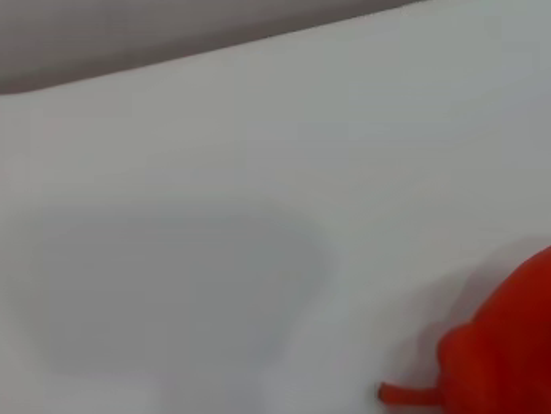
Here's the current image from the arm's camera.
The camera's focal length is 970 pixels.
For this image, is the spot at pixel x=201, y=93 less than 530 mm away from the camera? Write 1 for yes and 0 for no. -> 1
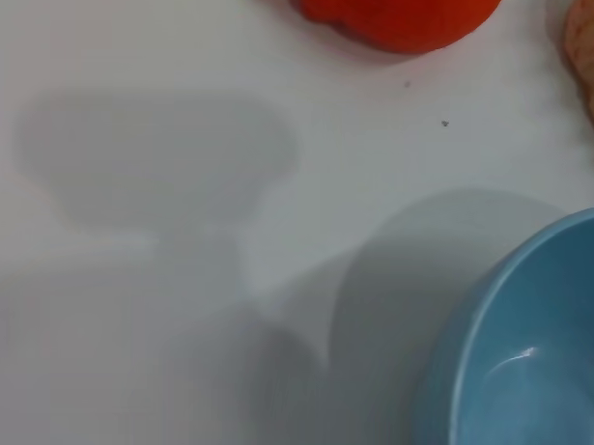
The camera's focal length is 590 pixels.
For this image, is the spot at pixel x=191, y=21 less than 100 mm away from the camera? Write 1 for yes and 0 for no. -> 0
